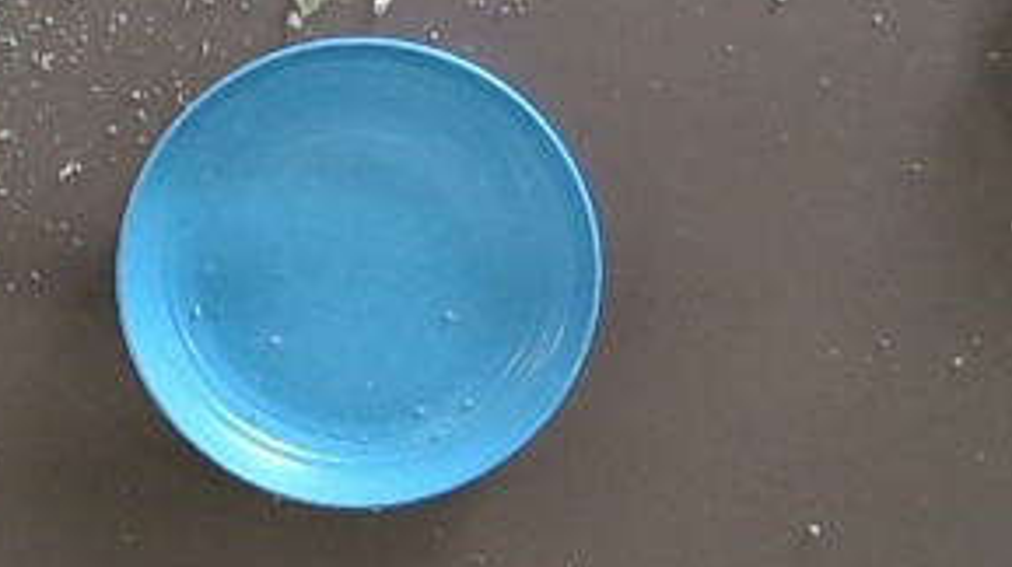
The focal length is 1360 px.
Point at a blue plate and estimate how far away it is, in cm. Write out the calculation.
Position in the image: (358, 267)
Edge pixels: (120, 273), (600, 273)
Apparent span = 600 - 120 = 480 px
Real span: about 19.6 cm
Depth = focal length * real span / apparent span = 1360 * 19.6 / 480 = 55.5 cm
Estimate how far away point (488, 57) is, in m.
0.563
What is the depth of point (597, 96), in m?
0.567
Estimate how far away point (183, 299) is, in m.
0.573
